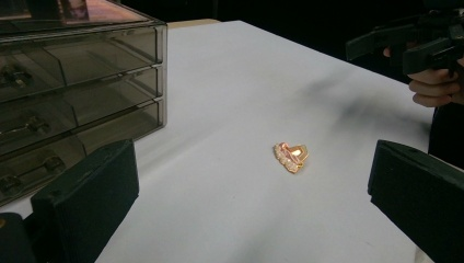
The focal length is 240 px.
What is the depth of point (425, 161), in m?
0.071
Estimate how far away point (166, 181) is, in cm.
19.9
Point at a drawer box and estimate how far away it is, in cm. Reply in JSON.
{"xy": [67, 82], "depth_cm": 15.3}
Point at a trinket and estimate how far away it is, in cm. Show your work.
Position in the image: (292, 157)
Edge pixels: (275, 156), (304, 160)
Span in pixels = sqrt((304 - 275)^2 + (160 - 156)^2) = 29 px
True span ≈ 2.9 cm
Depth = focal length * true span / span in pixels = 240 * 2.9 / 29 = 24.0 cm
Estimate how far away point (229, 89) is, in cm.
34.2
